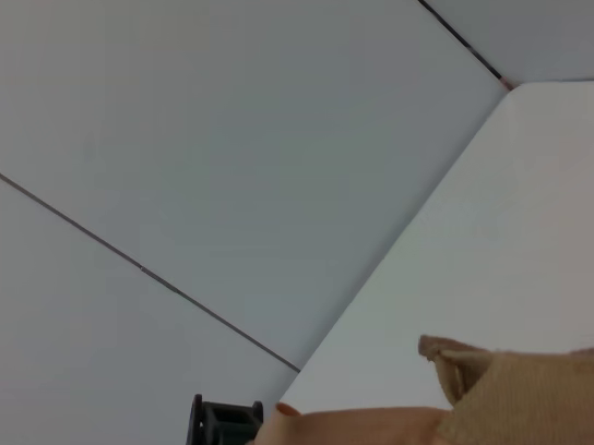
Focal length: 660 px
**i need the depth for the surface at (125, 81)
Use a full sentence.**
The distance from the camera to the surface at (125, 81) comes out to 0.648 metres.

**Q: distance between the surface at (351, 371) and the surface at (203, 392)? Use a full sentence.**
The segment joining the surface at (351, 371) and the surface at (203, 392) has a length of 0.181 metres.

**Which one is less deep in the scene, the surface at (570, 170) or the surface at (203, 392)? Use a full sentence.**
Of the surface at (570, 170) and the surface at (203, 392), the shallower in depth is the surface at (570, 170).

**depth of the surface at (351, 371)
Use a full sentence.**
The surface at (351, 371) has a depth from the camera of 0.649 metres.

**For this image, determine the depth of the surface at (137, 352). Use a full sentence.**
From the viewpoint of this photo, the surface at (137, 352) is 0.703 metres away.

